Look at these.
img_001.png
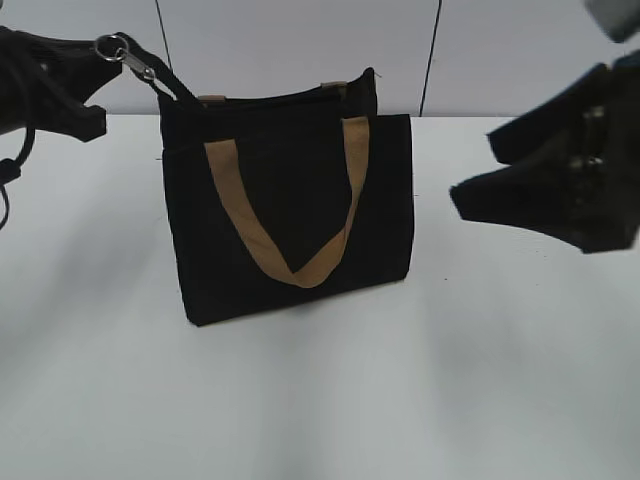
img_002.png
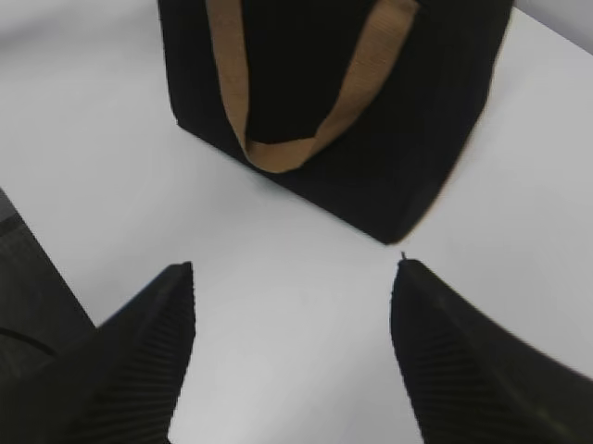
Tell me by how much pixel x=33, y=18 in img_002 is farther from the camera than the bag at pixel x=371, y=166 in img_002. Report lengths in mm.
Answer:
Approximately 201 mm
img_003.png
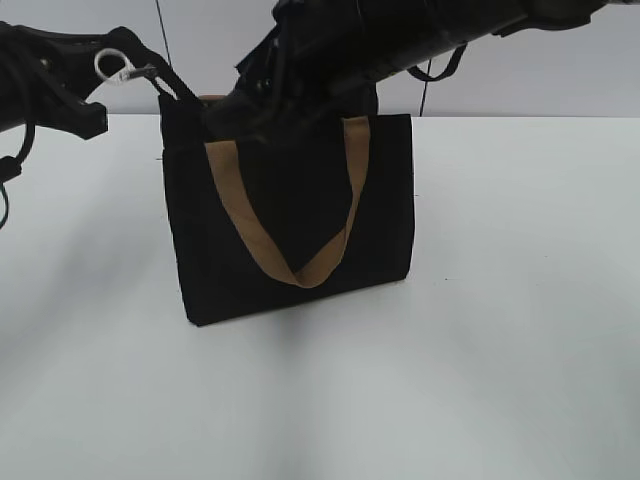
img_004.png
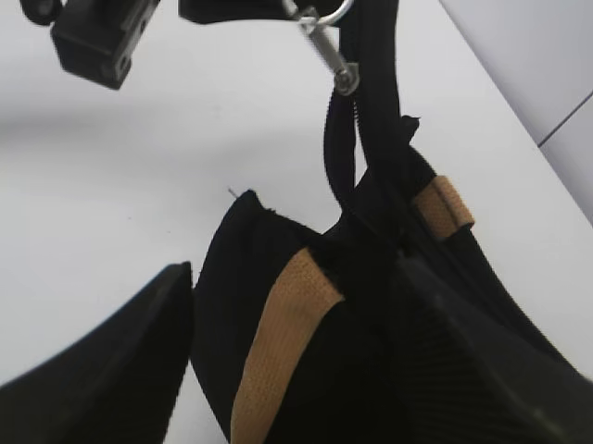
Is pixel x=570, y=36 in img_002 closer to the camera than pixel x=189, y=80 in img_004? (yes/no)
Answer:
No
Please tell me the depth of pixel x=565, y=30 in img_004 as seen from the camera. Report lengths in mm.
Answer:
Approximately 468 mm
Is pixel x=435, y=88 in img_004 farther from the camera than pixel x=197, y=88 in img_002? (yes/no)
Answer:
Yes
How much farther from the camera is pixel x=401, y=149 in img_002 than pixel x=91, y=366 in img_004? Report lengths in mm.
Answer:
241 mm
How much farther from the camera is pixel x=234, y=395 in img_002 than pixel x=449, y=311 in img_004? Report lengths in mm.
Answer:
234 mm
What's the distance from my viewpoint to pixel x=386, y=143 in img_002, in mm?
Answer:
Approximately 316 mm
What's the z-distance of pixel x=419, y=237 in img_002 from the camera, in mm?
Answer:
Approximately 383 mm
